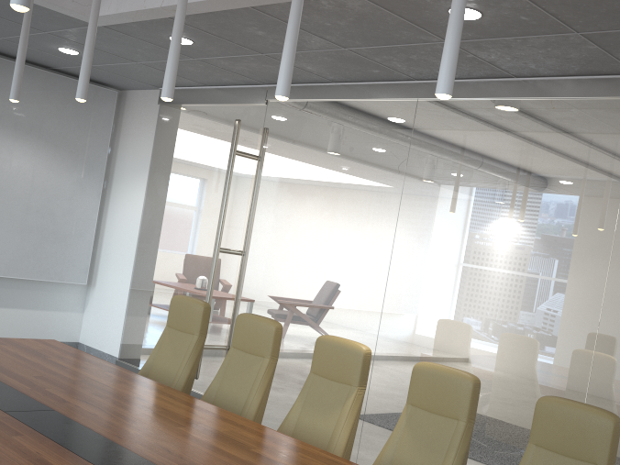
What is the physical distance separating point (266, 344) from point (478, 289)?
1909 millimetres

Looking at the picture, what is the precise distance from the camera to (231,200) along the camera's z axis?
875cm

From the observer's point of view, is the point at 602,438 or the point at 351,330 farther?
the point at 351,330

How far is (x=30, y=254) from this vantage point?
990cm

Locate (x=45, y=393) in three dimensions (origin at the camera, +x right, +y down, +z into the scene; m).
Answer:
(-1.45, 0.89, 4.51)

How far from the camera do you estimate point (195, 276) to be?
903 centimetres

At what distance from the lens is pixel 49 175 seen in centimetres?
997

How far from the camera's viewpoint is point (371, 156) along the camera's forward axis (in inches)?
291

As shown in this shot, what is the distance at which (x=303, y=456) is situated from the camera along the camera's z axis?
4.02 metres

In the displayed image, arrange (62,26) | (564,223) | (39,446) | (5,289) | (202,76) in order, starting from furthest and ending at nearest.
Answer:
(5,289) → (202,76) → (62,26) → (564,223) → (39,446)

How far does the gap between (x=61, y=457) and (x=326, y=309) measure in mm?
4306

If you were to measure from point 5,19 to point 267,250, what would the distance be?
10.5ft

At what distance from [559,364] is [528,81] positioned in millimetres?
2191

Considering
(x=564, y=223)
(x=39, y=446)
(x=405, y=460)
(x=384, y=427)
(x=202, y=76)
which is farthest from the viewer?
(x=202, y=76)

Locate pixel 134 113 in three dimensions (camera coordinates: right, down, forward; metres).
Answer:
(-2.20, -1.49, 10.41)

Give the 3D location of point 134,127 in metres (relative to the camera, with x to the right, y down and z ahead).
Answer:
(-2.19, -1.30, 10.37)

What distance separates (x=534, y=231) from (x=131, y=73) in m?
5.22

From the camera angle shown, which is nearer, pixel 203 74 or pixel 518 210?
pixel 518 210

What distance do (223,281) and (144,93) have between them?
2.99 m

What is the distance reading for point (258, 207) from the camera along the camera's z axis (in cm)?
843

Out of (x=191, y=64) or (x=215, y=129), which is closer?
(x=191, y=64)

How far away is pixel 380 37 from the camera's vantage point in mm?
5912

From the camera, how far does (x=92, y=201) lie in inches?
409
